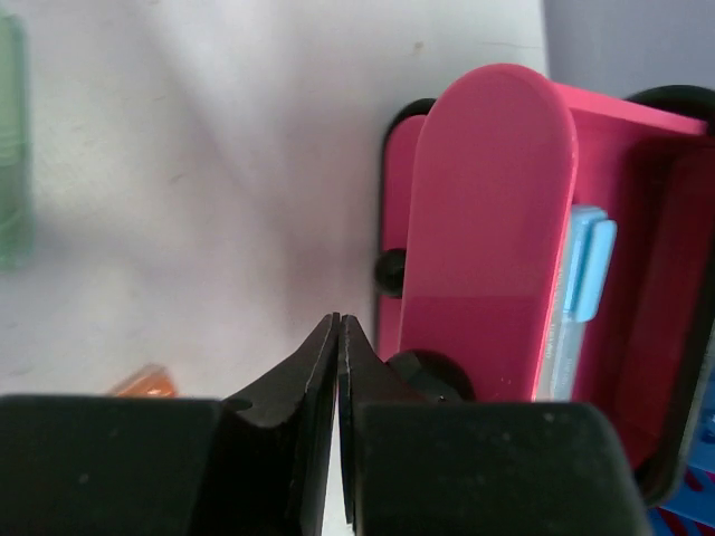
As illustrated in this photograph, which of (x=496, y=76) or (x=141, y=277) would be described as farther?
(x=141, y=277)

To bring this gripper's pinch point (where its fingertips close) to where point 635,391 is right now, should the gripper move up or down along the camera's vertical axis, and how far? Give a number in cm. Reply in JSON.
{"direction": "down", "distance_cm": 3.8}

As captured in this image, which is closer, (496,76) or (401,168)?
(496,76)

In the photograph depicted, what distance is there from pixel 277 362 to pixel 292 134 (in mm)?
129

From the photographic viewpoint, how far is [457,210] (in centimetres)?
12.3

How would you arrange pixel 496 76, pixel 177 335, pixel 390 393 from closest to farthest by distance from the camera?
pixel 390 393 < pixel 496 76 < pixel 177 335

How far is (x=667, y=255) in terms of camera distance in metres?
0.187

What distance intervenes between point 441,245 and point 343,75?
15.8cm

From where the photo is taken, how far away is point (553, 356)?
7.00 inches

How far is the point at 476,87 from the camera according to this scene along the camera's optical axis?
4.44 inches

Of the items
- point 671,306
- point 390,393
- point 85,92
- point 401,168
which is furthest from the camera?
point 401,168

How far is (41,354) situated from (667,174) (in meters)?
0.271

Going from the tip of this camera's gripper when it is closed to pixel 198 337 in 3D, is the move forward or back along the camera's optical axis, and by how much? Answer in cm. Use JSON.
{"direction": "forward", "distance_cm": 6.9}

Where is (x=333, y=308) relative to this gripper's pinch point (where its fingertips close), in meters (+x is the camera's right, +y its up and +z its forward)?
(-0.009, -0.005, 0.132)

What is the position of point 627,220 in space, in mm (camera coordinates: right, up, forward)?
(119, 24, 191)

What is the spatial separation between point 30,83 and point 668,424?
0.280 meters

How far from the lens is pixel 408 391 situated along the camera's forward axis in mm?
81

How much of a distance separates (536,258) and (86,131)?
0.167m

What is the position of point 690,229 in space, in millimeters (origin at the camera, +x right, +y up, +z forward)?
(137, 19, 178)

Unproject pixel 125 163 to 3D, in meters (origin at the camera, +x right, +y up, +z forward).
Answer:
(-0.095, 0.046, 0.178)

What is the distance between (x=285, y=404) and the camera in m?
0.073

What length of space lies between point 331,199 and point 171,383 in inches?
5.17

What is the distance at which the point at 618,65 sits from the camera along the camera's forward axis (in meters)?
0.378

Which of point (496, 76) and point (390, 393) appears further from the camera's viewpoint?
point (496, 76)

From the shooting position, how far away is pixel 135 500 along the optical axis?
1.16 inches

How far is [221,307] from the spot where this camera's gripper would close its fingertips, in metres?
0.098

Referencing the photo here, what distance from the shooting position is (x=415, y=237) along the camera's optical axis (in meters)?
0.136
